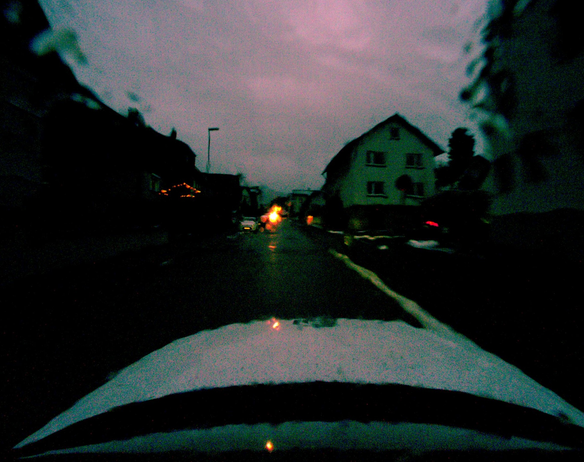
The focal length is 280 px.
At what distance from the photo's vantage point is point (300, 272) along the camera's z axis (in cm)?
789

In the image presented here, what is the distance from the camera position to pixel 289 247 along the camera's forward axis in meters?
13.9

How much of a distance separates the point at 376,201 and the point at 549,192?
19715 millimetres

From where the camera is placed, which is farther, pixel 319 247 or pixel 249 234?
pixel 249 234

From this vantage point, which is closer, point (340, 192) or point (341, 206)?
point (341, 206)

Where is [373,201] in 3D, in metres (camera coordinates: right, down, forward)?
(7.84, -2.76, 26.23)

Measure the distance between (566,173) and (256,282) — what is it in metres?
7.78

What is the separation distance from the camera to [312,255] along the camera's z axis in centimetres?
1120

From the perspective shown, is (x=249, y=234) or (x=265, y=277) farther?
(x=249, y=234)

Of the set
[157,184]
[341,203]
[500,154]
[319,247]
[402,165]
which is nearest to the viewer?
[500,154]

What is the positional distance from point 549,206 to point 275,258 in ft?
27.4

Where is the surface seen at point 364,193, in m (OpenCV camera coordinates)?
(6.92, -3.50, 26.13)

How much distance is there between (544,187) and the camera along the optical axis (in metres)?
6.90

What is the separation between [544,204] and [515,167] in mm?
2338

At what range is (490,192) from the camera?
11.1 meters

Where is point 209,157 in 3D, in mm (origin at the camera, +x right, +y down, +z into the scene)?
(-6220, -5473, 21015)

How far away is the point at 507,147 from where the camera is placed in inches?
361

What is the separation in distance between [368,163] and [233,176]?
25.6 metres

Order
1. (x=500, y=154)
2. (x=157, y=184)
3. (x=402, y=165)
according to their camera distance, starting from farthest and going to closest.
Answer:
(x=402, y=165), (x=157, y=184), (x=500, y=154)

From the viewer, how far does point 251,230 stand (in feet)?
88.4

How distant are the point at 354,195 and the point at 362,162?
130 inches

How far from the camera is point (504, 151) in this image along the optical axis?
947 cm

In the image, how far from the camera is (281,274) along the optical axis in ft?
25.6
